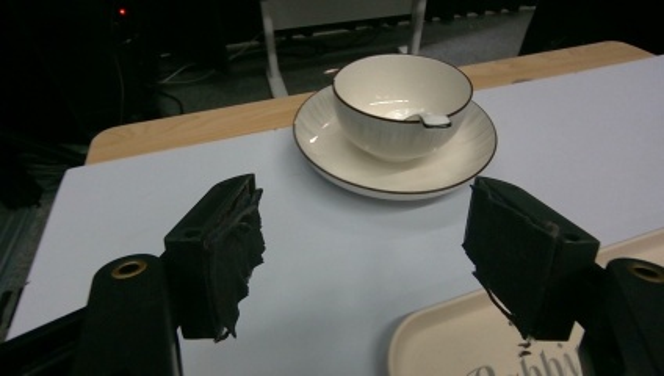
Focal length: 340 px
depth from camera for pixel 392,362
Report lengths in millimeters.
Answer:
The depth is 183 millimeters.
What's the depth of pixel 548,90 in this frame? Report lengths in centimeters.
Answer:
Close to 40.9 centimeters.
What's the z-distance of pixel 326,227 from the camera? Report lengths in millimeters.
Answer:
About 266 millimeters from the camera.
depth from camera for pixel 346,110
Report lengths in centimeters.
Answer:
26.0 centimeters.
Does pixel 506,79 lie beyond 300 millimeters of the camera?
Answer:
Yes.
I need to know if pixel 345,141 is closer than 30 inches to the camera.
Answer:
Yes.
